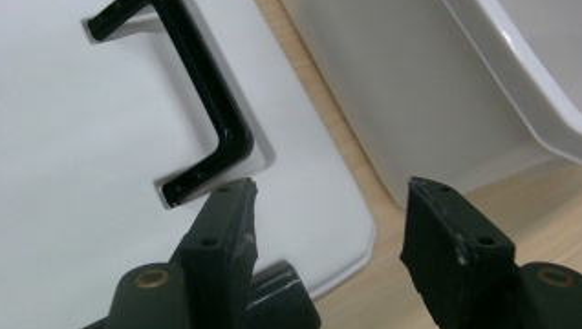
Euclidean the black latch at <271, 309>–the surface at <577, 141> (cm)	12
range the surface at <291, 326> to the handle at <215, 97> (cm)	10
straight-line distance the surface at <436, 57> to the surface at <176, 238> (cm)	13
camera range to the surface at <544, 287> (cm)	6
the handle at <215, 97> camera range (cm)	18
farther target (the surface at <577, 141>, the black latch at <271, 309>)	black latch at <271, 309>
